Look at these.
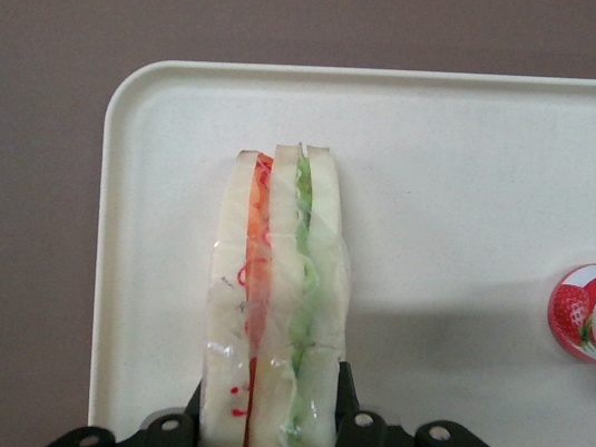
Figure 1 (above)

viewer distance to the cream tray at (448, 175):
221 mm
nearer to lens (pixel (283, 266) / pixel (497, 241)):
pixel (283, 266)
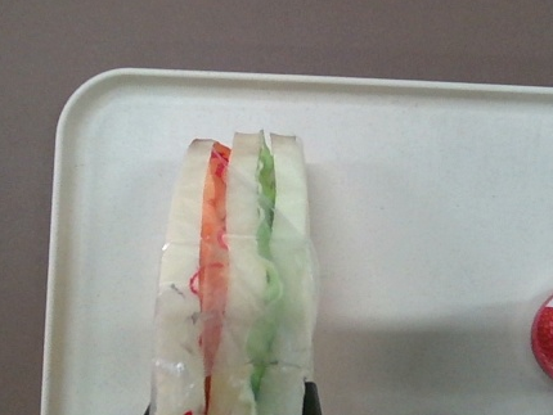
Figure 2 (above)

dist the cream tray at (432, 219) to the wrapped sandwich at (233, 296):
145 mm
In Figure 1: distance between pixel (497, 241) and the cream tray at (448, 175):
42 mm
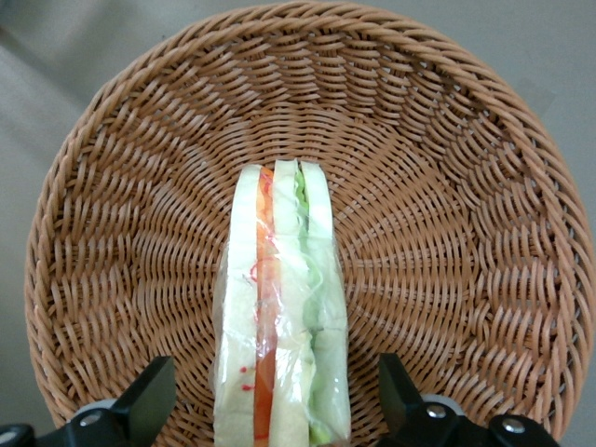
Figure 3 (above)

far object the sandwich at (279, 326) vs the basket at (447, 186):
the basket
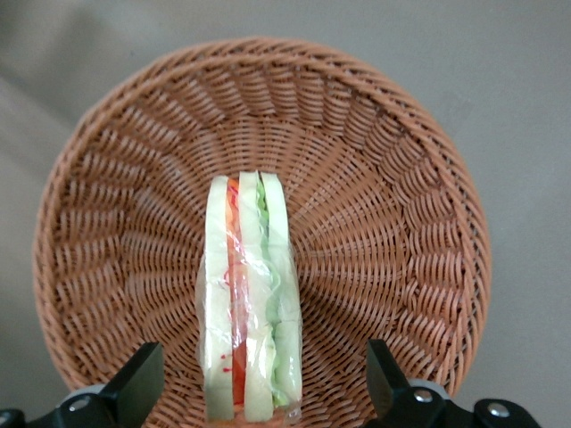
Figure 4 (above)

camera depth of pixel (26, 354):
293 mm
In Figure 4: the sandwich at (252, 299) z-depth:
180 mm
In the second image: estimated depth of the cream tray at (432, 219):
240 mm
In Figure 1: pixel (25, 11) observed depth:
235 mm
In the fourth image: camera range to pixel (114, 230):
265 mm
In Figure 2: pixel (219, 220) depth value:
134 mm
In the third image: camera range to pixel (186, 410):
228 mm
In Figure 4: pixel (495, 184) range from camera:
264 mm
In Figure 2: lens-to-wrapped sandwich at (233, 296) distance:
125 mm
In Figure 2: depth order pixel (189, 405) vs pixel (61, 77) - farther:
pixel (61, 77)
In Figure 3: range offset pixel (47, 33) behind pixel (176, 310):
41 mm
